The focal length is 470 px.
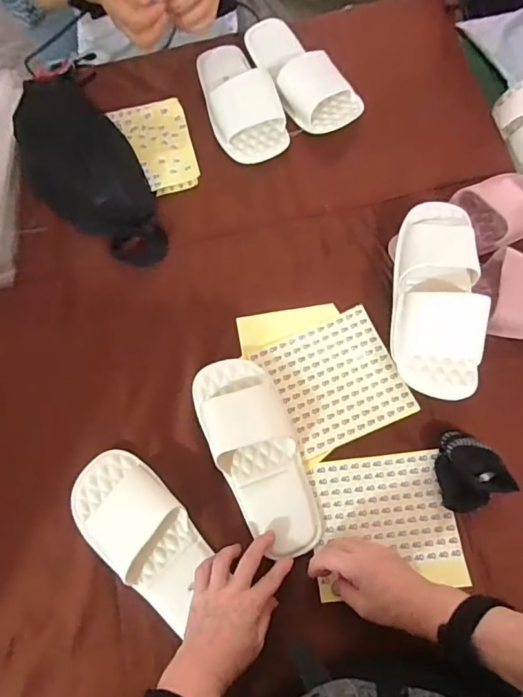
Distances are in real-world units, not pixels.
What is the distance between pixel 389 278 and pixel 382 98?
0.300 meters

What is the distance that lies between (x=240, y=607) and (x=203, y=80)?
30.26 inches

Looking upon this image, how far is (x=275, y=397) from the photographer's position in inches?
22.89

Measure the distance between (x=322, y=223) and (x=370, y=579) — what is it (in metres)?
0.478

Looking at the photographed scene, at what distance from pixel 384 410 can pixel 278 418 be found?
0.441ft

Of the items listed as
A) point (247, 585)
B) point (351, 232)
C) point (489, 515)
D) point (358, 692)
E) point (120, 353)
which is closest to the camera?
point (358, 692)

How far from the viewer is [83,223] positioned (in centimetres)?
67.7

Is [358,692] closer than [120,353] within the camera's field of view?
Yes

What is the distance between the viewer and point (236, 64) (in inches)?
31.15

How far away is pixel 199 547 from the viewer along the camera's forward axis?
20.59 inches

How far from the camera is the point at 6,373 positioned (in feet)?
1.974

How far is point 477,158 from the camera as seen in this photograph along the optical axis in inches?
29.10

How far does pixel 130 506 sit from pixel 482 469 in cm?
40.5

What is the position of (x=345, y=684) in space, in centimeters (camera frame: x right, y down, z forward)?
(6.6, 26.3, 34.0)

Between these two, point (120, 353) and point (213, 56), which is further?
point (213, 56)

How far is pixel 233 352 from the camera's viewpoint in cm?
62.0

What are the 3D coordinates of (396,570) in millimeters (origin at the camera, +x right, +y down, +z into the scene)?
(135, 223, 447)

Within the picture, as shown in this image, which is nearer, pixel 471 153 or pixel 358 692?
pixel 358 692

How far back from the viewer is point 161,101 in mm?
780

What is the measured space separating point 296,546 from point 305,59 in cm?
69.5

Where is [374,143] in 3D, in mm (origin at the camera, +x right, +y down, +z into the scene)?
(168, -302, 734)

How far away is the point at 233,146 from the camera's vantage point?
0.744 metres

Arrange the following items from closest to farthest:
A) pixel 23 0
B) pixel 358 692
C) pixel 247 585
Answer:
pixel 358 692, pixel 247 585, pixel 23 0
